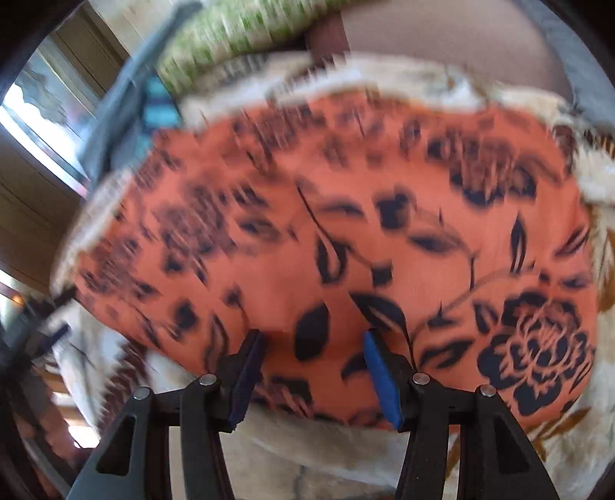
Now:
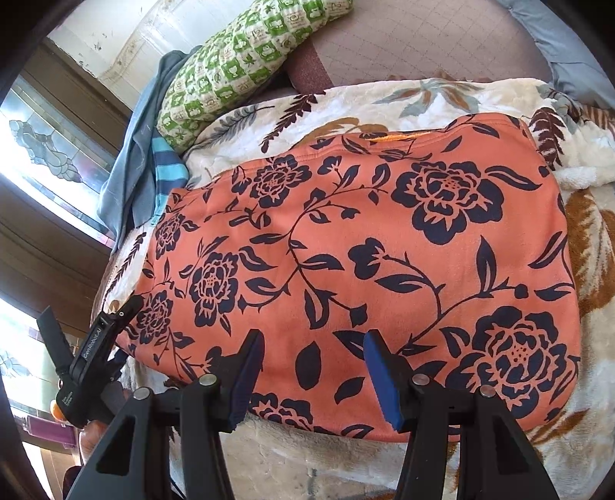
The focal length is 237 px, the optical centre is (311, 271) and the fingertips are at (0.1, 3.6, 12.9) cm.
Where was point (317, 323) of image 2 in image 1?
[329, 277]
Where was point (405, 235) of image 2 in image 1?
[440, 194]
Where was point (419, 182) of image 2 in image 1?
[454, 148]
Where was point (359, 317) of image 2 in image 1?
[383, 274]
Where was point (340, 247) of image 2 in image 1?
[364, 197]
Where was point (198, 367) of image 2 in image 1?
[163, 328]
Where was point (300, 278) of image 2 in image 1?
[312, 225]
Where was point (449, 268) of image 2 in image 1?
[485, 236]
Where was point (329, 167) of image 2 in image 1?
[351, 120]
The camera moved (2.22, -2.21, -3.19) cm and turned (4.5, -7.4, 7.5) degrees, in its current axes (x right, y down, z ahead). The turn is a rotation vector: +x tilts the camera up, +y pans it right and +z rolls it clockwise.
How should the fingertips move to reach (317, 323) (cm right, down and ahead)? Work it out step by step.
In image 1: (329, 277)
Lens distortion: small
Corrected for the turn = (329, 277) rotated by (-4.5, 7.4, -7.5) degrees = (362, 291)
Disparity in x = 362 - 317 = 45 px
Pixels from centre = 362 - 311 = 51 px
Depth = (focal length * move right - pixels from centre * move ahead) / disparity = (237 * 2.22 - 51 * (-3.19)) / 45 = (526.14 - (-162.69)) / 45 = 688.83 / 45 = 15.3 cm
Right of the camera = (x - centre x) * depth / focal length = (317 - 311) * 15.3 / 237 = 0.4 cm
Down from the camera = (y - centre y) * depth / focal length = (323 - 271) * 15.3 / 237 = 3.4 cm
From the fingertips = (right, down, depth) - fingertips = (0.4, 3.4, 15.3) - (0.1, 3.6, 12.9) = (0.3, -0.2, 2.4) cm
Would the fingertips close on that exact spot? no
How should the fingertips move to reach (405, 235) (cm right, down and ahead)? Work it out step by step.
In image 1: (440, 194)
Lens distortion: too large to triangulate
Depth by eye ~ 13.9 cm
Right of the camera ~ 5.9 cm
Down from the camera ~ -2.2 cm
From the fingertips = (right, down, depth) - fingertips = (5.9, -2.2, 13.9) - (0.1, 3.6, 12.9) = (5.8, -5.8, 1.0) cm
Would the fingertips close on that exact spot? no
